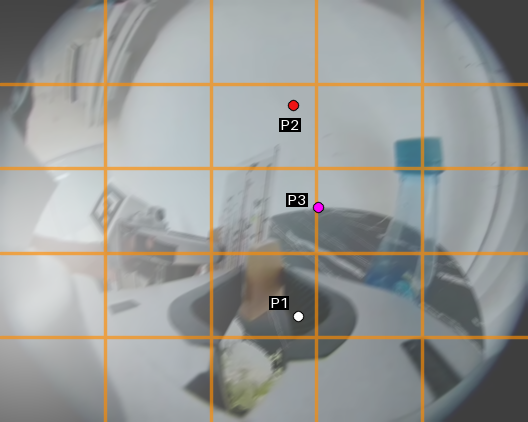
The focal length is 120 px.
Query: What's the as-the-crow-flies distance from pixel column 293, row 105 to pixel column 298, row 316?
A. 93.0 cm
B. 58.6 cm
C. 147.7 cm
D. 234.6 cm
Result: B.
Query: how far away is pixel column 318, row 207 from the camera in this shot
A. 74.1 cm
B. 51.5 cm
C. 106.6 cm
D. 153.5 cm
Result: B.
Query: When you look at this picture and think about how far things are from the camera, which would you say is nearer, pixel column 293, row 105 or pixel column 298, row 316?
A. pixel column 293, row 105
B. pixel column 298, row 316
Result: B.
